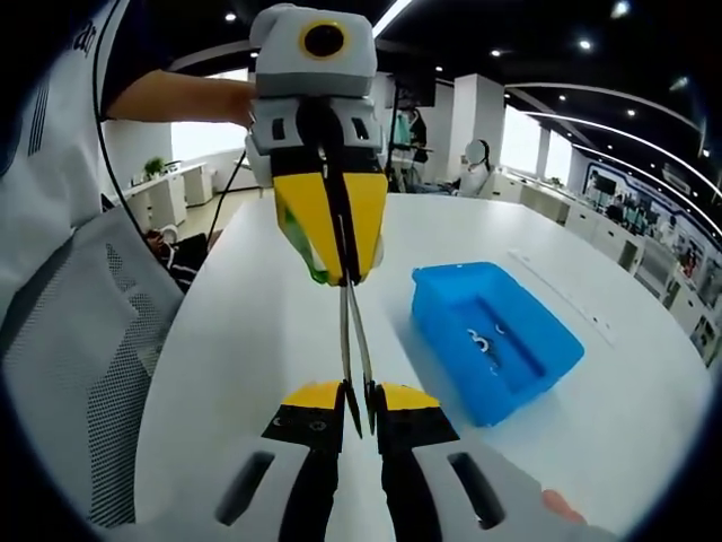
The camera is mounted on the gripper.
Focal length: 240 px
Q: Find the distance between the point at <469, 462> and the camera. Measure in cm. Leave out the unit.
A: 4.6
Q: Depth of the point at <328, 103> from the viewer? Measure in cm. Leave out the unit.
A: 12.5
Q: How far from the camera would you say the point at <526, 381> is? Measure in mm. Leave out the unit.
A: 176
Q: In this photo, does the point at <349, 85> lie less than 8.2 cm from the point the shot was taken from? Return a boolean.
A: false
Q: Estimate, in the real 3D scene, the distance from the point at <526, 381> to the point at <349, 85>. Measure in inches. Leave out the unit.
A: 11.4
